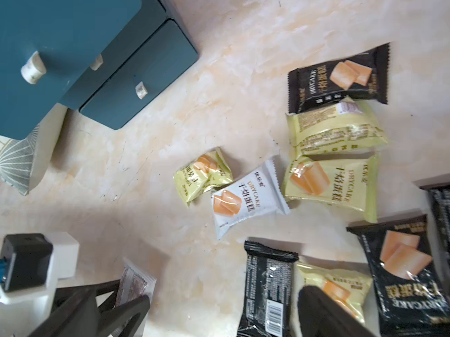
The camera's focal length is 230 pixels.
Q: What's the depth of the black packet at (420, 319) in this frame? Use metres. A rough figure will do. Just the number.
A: 0.16
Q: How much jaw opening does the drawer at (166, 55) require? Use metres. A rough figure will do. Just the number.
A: 0.07
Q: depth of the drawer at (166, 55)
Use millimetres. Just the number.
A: 318
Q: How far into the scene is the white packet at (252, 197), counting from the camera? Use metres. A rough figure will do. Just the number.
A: 0.24
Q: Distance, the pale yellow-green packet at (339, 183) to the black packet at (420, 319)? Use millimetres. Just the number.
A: 103
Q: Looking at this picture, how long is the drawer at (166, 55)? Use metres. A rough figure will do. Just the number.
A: 0.18
